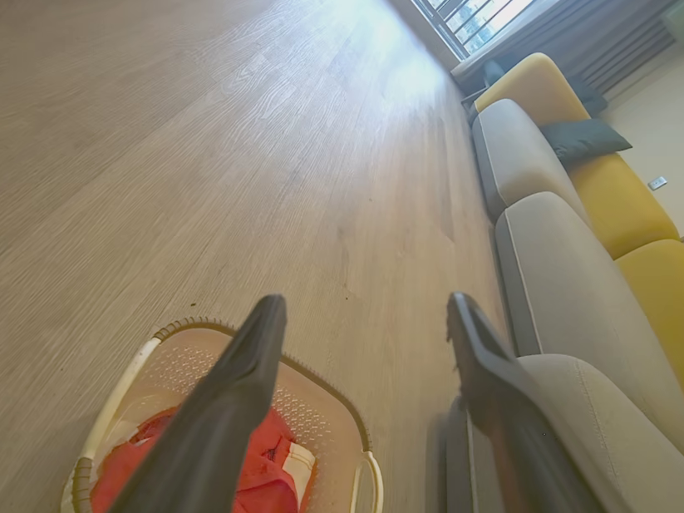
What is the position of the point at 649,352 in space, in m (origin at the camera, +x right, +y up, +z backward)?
(0.946, -0.299, -1.159)

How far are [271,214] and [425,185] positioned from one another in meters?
0.884

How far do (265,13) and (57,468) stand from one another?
142.2 centimetres

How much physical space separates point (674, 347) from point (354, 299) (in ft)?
4.686

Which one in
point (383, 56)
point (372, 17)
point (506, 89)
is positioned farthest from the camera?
point (506, 89)

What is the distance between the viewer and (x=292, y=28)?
1.480 m

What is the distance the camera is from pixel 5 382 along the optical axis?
1.434 ft

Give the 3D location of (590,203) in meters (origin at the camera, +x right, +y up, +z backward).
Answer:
(1.422, 0.307, -2.204)

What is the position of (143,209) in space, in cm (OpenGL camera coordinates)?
(-31.2, 7.5, -66.4)

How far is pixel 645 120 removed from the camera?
2834 mm

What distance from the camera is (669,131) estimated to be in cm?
260.4

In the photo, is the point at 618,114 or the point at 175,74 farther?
the point at 618,114

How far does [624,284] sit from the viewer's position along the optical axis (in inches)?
59.40

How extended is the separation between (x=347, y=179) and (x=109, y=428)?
0.927 meters

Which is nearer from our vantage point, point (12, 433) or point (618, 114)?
point (12, 433)

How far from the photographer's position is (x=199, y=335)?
45.1 cm

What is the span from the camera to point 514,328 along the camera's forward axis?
1.387 metres

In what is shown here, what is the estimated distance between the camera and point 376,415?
0.753m

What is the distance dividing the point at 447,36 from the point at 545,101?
4.396 ft

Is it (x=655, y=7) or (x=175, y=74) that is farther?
(x=655, y=7)

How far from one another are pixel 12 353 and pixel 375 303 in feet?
2.140

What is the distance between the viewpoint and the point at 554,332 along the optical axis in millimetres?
1201

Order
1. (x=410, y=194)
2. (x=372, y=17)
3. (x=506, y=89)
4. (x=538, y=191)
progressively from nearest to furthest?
(x=410, y=194), (x=538, y=191), (x=372, y=17), (x=506, y=89)
